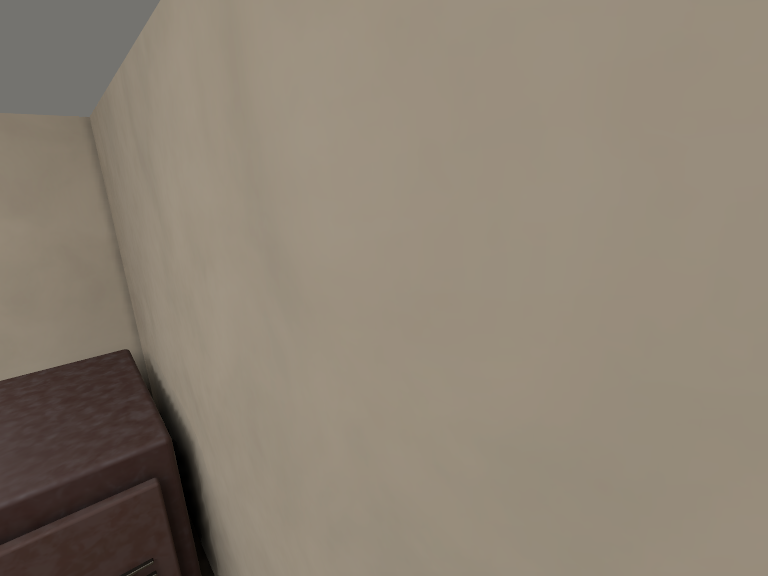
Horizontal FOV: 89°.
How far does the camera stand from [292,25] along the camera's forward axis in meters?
0.34

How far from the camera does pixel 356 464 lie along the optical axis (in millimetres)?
416

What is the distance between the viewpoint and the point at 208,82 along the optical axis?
0.52 metres

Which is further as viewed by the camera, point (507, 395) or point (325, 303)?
point (325, 303)

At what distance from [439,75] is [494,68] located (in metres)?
0.04

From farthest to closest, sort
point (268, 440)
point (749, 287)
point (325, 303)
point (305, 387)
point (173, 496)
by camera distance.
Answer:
point (173, 496)
point (268, 440)
point (305, 387)
point (325, 303)
point (749, 287)

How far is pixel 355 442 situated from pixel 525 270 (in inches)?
10.96

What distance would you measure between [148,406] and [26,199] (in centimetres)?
104.7

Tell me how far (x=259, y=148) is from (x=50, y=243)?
1.81 metres

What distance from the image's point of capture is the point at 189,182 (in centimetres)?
69.2

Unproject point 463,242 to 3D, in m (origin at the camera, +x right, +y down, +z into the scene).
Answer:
(0.049, -0.028, 0.243)

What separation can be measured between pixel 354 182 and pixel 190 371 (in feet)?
3.12

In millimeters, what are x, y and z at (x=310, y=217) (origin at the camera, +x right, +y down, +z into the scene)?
(-72, -69, 384)

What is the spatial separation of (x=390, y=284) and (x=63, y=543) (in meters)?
1.30

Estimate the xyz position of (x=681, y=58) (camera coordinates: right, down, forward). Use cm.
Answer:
(11.0, -8.4, 14.5)

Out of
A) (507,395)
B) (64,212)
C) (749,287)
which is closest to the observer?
(749,287)

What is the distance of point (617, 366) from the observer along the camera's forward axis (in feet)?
0.61

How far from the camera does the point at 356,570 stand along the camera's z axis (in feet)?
1.55

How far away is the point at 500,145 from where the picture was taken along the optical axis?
0.21 metres

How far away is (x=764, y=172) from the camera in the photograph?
0.14 m

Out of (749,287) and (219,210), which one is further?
(219,210)

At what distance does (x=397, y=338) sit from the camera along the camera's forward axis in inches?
12.40
